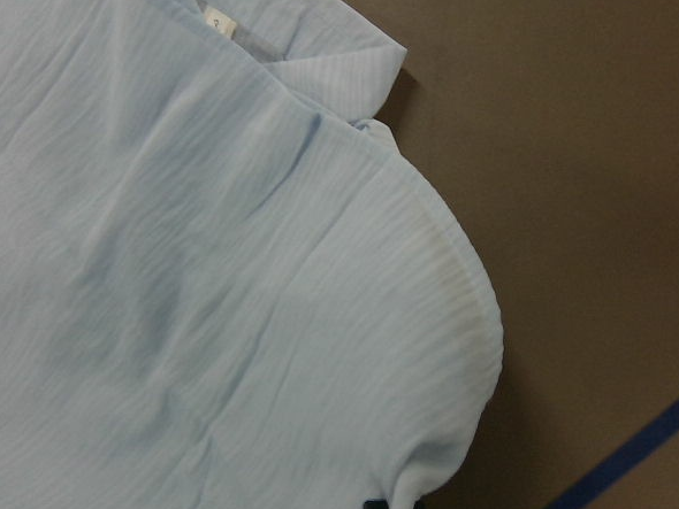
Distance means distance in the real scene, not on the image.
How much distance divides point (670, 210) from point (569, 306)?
0.203 feet

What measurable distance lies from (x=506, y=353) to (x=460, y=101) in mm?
127

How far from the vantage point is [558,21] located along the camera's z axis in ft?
0.849

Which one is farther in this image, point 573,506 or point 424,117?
point 424,117

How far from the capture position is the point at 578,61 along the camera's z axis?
254mm

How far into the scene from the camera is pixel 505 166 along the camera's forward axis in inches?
10.21

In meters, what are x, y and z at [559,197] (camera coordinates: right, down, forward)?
(0.105, -0.027, 0.251)

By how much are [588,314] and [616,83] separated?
0.110 meters

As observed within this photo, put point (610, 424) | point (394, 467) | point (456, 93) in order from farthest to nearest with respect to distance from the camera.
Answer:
point (456, 93), point (610, 424), point (394, 467)

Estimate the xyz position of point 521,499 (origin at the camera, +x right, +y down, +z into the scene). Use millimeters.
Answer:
(83, 112, 243)

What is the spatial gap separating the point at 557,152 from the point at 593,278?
62mm

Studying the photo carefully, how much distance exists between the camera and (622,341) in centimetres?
23.7

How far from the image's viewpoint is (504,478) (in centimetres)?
24.6

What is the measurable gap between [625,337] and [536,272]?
0.154 ft

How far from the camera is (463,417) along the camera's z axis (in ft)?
0.641

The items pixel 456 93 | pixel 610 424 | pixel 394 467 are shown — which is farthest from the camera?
pixel 456 93

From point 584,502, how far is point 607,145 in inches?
6.42

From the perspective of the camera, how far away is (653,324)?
0.767 ft

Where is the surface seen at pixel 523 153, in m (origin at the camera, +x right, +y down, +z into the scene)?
(0.090, -0.049, 0.258)

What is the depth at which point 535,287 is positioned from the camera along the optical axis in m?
0.250

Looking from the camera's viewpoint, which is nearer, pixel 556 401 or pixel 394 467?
pixel 394 467

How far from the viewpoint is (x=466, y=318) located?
0.204 metres
